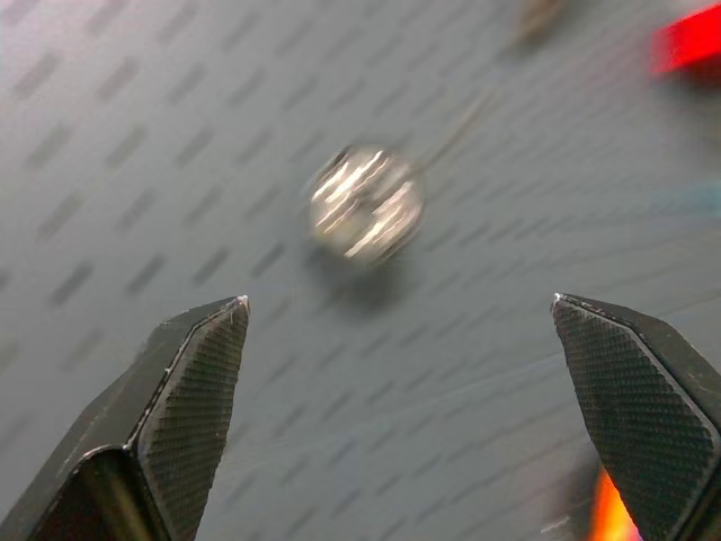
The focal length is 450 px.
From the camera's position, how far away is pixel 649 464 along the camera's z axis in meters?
0.070

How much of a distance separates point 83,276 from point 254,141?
0.283 ft

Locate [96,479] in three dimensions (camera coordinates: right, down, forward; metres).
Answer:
(-0.033, 0.026, 0.056)

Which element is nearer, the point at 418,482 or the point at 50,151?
the point at 50,151

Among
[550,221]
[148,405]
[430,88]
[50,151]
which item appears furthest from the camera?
[550,221]

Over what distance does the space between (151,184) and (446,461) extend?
203mm

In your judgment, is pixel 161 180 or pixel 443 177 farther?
pixel 443 177

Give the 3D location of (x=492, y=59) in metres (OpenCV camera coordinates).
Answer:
(0.077, -0.123, 0.253)

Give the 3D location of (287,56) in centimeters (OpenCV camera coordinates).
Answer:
(-3.2, -9.8, 19.9)

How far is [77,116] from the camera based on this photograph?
0.533ft

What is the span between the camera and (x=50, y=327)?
159mm

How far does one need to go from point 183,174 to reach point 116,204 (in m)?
0.028

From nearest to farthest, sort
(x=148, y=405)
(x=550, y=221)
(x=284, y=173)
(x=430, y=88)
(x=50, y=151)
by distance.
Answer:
(x=148, y=405) → (x=50, y=151) → (x=284, y=173) → (x=430, y=88) → (x=550, y=221)

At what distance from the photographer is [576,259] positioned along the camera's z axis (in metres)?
0.288

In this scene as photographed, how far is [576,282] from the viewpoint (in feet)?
0.946

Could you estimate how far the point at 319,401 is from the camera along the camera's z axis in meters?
0.208

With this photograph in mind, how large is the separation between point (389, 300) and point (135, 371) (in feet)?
0.537

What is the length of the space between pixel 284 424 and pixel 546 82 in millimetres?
251

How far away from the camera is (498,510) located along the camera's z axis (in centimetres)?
25.9

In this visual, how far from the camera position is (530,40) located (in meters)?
0.267

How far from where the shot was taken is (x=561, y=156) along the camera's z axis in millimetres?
280

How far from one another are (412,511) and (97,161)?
221mm
